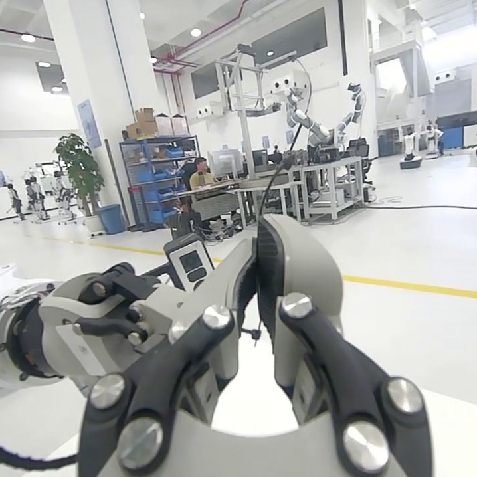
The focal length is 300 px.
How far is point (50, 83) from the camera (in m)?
6.853
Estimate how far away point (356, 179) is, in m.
4.280
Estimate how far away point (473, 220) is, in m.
3.158
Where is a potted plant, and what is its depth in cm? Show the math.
Pixel: (78, 161)
Edges: (66, 135), (98, 205)
Span in pixels = √((98 − 66)² + (205 − 135)²) = 77 px
True span ≈ 114.3 cm
Distance from the camera = focal length × true span / span in pixels = 300 × 114.3 / 77 = 445.3 cm
